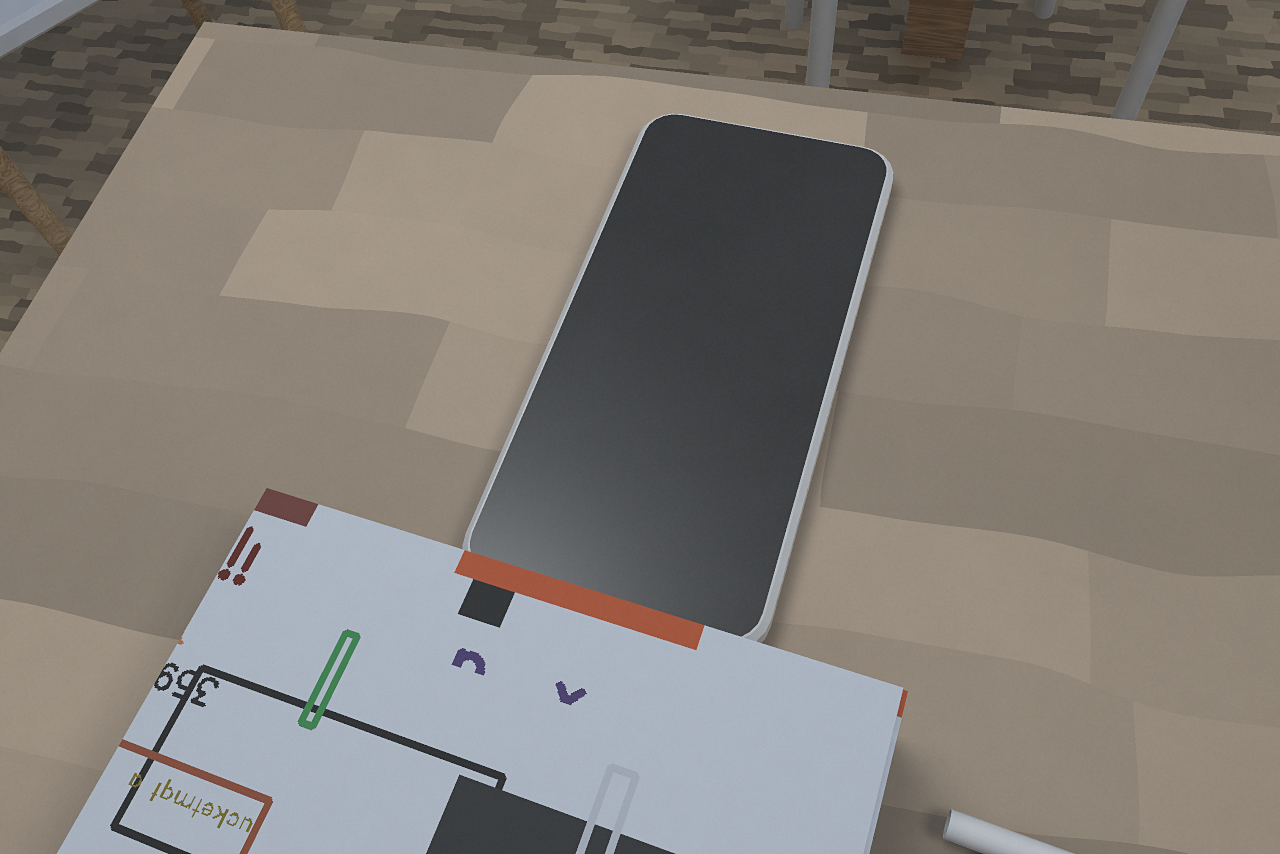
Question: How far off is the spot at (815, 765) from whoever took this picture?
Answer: 7.5 inches.

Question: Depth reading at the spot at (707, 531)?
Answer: 9.4 inches from the camera.

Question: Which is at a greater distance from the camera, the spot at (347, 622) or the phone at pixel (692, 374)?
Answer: It would be the phone at pixel (692, 374).

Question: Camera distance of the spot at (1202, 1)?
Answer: It's about 64.8 inches away.

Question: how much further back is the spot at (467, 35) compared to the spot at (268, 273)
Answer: The spot at (467, 35) is farther by 56.3 inches.

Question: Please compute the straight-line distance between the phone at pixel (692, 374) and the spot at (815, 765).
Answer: roughly 4.0 inches

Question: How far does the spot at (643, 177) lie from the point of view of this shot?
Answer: Roughly 11.6 inches.

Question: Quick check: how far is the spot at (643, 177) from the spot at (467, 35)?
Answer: Looks like 61.6 inches.

